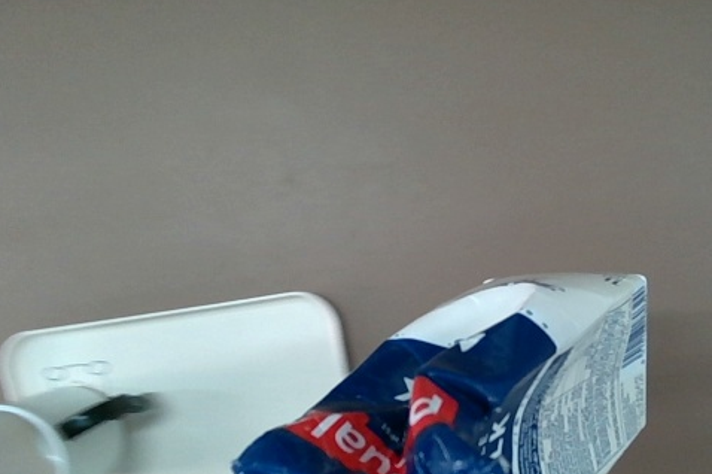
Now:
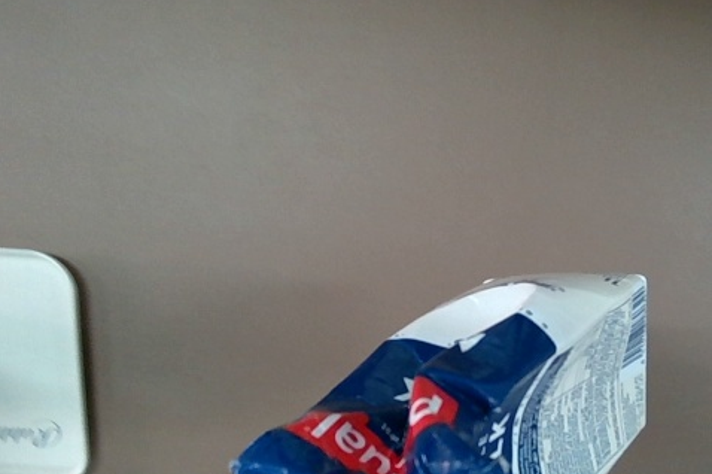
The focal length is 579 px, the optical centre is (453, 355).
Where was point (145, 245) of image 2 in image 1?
[398, 263]
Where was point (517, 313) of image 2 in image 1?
moved
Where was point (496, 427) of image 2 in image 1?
moved
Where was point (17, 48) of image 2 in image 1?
[256, 97]
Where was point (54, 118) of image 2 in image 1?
[296, 156]
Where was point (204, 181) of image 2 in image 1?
[451, 184]
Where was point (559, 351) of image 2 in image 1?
moved
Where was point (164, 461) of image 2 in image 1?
out of view
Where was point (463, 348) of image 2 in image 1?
moved
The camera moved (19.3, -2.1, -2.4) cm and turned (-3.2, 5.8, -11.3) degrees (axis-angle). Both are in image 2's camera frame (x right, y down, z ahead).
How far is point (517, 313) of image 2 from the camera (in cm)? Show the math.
Match in image 1: it moved, so can't triangulate
Estimated depth ≈ 15.6 cm
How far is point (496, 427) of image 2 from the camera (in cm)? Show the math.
Match in image 1: it moved, so can't triangulate
Estimated depth ≈ 11.2 cm
